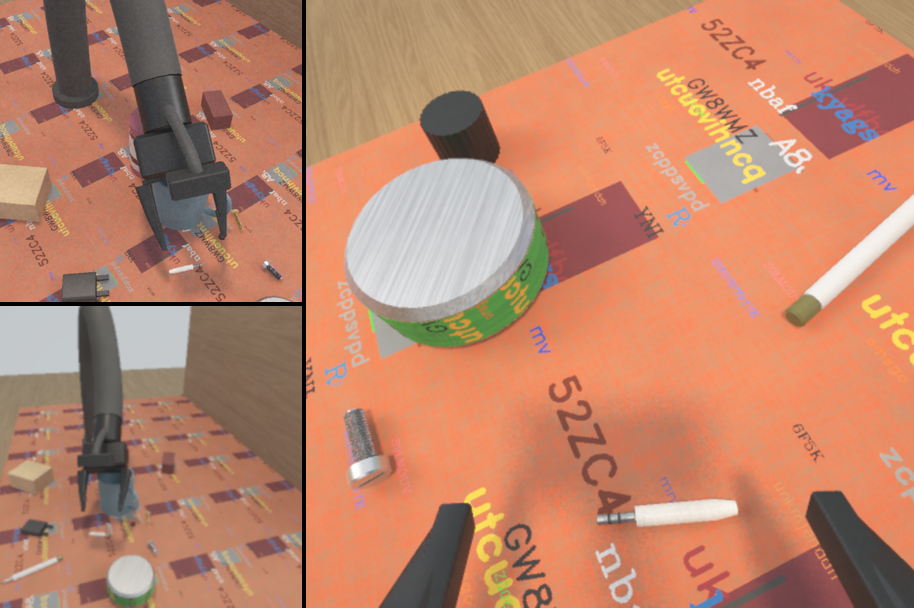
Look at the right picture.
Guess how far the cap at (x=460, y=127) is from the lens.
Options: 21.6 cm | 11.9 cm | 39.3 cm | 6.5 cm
21.6 cm
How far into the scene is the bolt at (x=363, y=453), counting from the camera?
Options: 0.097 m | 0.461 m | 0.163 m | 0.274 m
0.163 m
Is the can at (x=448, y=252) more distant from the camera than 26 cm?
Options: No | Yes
No
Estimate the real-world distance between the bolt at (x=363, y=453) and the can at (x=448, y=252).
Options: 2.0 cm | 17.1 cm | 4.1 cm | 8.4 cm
8.4 cm
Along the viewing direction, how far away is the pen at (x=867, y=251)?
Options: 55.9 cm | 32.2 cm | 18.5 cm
18.5 cm
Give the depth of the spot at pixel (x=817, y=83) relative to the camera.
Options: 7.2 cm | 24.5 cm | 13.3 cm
24.5 cm
